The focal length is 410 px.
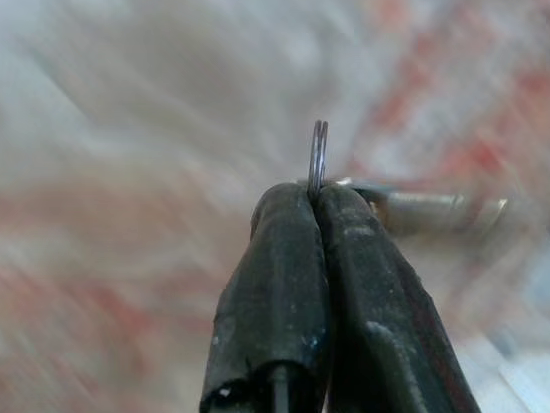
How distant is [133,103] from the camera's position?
8.82 inches

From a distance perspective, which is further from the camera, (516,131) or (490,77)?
(516,131)

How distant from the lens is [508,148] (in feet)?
1.326

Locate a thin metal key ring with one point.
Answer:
(317, 150)

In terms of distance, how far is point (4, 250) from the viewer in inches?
9.54

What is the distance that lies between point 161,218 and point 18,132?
9.8 centimetres

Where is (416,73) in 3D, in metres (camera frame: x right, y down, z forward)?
(0.107, -0.101, 0.300)

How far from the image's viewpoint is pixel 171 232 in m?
0.286

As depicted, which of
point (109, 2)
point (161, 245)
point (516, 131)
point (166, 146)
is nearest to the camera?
point (109, 2)

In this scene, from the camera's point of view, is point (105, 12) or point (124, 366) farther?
point (124, 366)

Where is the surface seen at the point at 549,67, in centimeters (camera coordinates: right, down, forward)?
(25.5, -12.9, 36.3)

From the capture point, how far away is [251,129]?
10.46 inches

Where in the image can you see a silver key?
(424,209)

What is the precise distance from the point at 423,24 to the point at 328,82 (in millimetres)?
82

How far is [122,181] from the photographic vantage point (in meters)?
0.248

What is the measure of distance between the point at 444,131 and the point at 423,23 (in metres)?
0.106

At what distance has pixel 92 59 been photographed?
203 mm

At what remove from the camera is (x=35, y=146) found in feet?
0.707

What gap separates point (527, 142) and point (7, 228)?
0.464m
